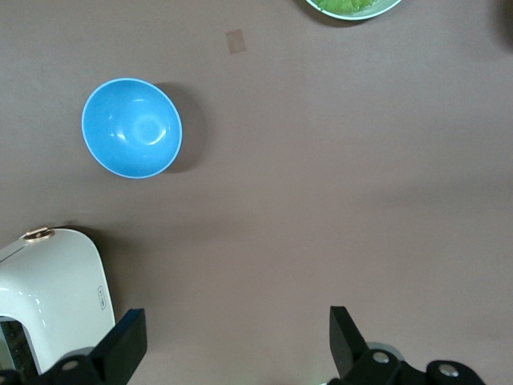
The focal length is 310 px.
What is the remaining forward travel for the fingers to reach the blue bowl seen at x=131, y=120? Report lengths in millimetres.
Roughly 306mm.
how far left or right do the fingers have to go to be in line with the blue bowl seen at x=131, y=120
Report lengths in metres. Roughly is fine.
Around 0.18m to the left.
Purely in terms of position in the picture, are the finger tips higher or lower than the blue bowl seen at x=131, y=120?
The finger tips are lower in the picture.
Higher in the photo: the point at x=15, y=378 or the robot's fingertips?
The robot's fingertips are higher in the photo.
